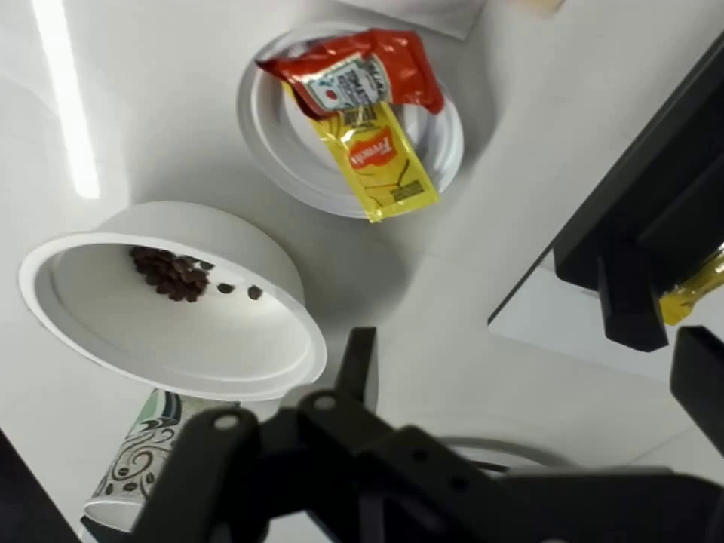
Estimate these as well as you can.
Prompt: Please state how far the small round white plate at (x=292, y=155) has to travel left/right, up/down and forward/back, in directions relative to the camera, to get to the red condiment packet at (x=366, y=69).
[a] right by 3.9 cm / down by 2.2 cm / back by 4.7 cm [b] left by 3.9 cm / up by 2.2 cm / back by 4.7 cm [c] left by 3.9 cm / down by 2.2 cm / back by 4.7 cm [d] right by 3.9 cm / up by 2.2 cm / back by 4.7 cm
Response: [d] right by 3.9 cm / up by 2.2 cm / back by 4.7 cm

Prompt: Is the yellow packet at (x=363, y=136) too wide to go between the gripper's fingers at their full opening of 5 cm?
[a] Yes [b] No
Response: [b] No

